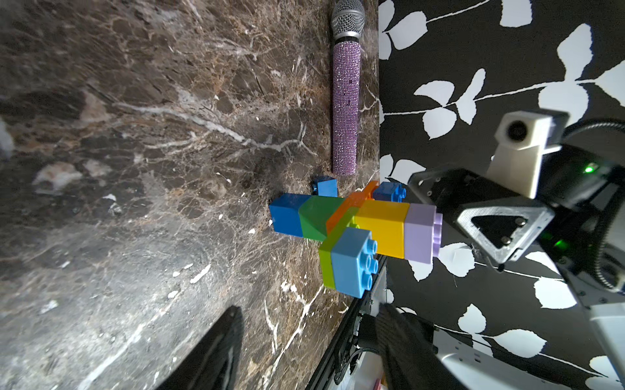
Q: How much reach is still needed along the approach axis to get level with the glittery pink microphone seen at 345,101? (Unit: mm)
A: 285 millimetres.
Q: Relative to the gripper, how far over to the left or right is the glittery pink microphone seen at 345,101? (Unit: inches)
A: Right 2.3 inches.
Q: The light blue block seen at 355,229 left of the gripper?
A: Nope.
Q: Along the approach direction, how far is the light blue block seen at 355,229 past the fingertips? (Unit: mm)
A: 74 millimetres.
